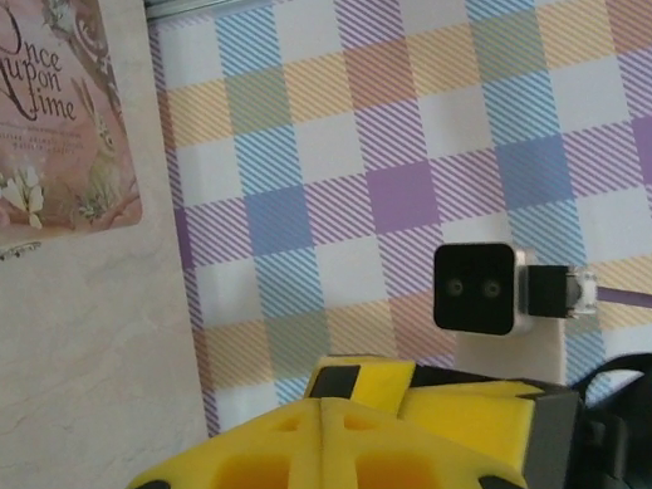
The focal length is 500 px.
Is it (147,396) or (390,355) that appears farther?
(390,355)

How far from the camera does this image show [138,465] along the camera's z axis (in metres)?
0.448

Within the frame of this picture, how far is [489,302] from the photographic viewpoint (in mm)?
221

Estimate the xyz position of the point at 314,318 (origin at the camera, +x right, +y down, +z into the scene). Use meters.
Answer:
(-0.016, 0.103, 0.688)

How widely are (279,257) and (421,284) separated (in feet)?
0.654

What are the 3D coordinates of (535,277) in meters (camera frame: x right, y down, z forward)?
(0.092, 0.014, 0.217)

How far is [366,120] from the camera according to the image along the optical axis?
0.686 meters

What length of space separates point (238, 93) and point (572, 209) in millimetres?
486

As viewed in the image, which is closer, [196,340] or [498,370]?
[498,370]

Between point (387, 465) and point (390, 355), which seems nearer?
point (387, 465)

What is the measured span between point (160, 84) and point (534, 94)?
52.9 centimetres

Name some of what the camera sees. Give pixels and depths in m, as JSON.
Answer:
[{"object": "pink illustrated box", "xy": [23, 87], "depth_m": 0.250}]

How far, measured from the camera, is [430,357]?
66.9cm

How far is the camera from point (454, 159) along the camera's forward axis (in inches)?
26.41

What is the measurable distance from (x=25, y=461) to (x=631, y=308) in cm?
67.5

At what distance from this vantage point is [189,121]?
2.343ft

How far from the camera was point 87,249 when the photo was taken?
0.427 metres

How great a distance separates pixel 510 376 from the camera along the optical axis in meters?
0.221
